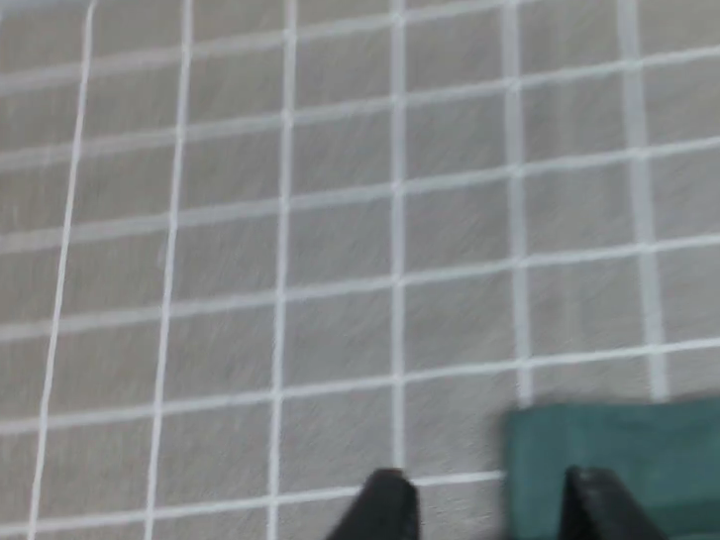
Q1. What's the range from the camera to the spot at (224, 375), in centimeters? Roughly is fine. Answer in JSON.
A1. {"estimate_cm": 35}

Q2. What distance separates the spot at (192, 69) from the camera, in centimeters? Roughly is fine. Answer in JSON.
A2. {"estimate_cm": 40}

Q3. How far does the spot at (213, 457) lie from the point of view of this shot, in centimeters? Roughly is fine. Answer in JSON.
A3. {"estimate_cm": 34}

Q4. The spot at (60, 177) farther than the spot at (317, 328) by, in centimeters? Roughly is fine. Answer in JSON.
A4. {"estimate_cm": 6}

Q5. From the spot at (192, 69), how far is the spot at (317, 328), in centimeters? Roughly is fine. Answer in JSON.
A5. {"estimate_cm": 13}

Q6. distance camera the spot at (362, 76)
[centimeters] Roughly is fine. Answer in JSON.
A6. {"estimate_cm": 38}

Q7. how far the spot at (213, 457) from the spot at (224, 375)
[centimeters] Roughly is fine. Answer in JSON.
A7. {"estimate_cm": 3}

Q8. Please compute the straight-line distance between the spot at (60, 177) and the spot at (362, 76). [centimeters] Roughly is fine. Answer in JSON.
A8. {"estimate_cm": 14}

